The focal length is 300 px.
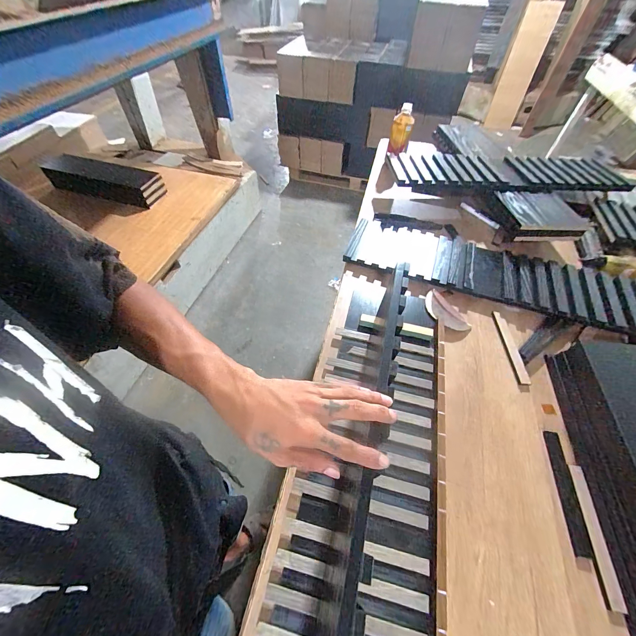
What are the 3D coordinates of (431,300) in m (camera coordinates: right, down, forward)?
(0.259, -0.041, 0.677)

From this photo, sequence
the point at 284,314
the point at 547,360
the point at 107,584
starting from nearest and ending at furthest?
the point at 107,584
the point at 547,360
the point at 284,314

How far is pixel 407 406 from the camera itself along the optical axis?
534 mm

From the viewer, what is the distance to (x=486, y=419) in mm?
542

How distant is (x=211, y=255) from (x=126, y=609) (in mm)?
1872

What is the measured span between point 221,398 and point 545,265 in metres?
0.87

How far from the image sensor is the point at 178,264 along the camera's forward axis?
1567 millimetres

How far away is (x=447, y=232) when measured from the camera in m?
0.84

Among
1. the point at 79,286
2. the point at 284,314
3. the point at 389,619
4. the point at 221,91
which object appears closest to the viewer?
the point at 79,286

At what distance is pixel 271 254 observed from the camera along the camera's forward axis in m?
2.18

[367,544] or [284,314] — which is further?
[284,314]

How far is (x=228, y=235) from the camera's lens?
2.00 m

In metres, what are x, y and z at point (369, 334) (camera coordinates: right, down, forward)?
(0.108, 0.034, 0.622)

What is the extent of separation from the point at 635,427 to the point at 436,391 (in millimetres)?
336

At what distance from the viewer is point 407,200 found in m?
0.97

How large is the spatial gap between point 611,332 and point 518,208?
0.38 metres

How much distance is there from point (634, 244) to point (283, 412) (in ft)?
3.44

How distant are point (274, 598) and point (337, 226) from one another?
86.97 inches

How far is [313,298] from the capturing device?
1929 millimetres

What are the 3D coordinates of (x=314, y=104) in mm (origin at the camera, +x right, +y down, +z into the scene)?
(-28, -1651, 2294)

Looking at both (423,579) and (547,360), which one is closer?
(423,579)

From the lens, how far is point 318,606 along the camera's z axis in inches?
14.80

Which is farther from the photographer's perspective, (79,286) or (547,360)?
(547,360)
